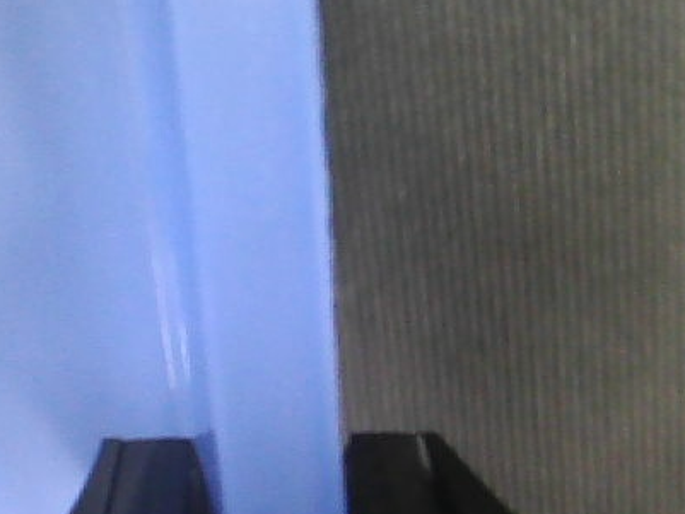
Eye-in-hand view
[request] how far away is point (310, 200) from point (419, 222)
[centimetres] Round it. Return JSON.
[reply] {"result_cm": 9}
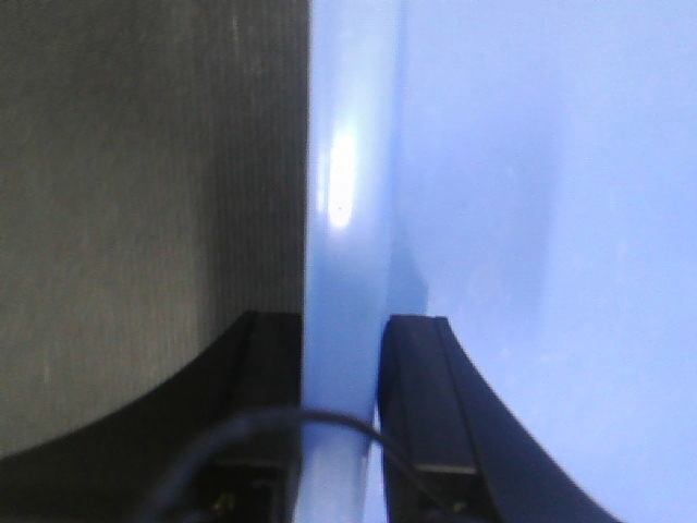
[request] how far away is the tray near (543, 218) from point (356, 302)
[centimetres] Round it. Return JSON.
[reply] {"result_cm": 7}
